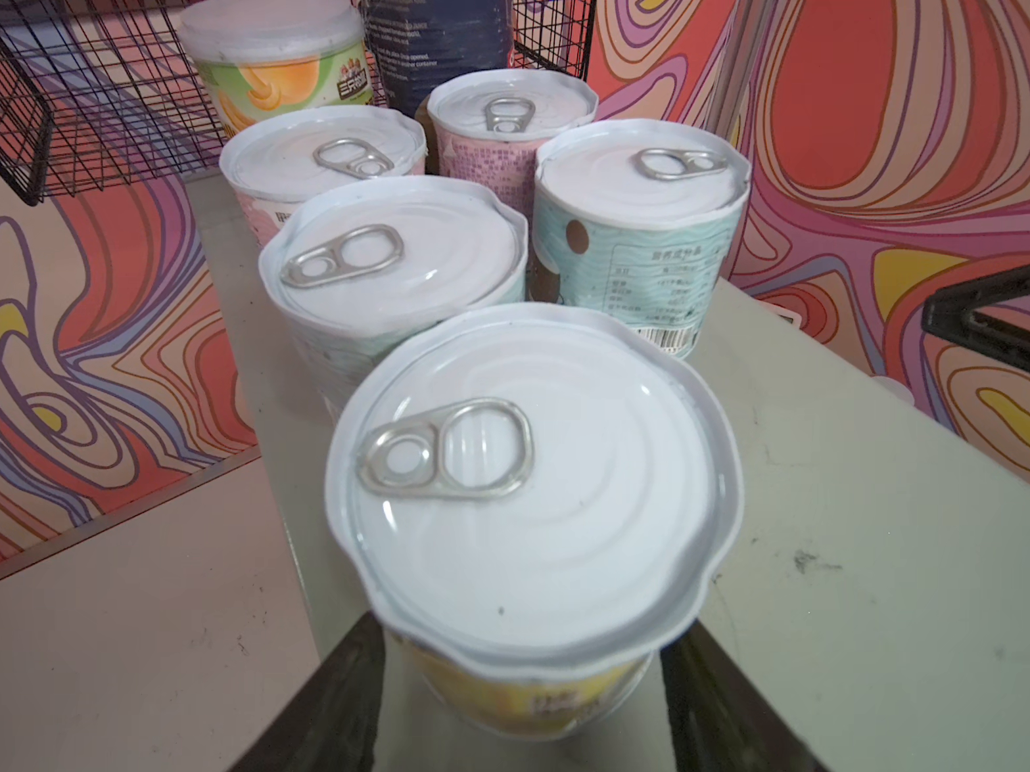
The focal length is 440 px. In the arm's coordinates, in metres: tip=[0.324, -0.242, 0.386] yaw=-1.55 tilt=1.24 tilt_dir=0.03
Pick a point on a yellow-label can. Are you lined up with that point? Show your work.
Yellow-label can: at (536, 491)
Where the gripper would land if lowered straight down: (517, 641)
Offset right in the image ~ 0.003 m
Offset up in the image ~ 0.013 m
Image right, in the arm's axes = (cos(yaw), sin(yaw)) = (cos(-1.55), sin(-1.55)) = (0.021, -1.000)
Image up, in the arm's axes = (-sin(yaw), cos(yaw)) = (1.000, 0.021)
Move = offset right * image right + offset up * image up = 0.003 * (0.021, -1.000) + 0.013 * (1.000, 0.021) = (0.013, -0.003) m
Goal = tip + move = (0.324, -0.242) + (0.013, -0.003) = (0.337, -0.245) m
Length of the move = sqrt(0.013**2 + (-0.003)**2) = 0.013 m
Lined up (within 0.02 m)? 0.013 < 0.02, so yes
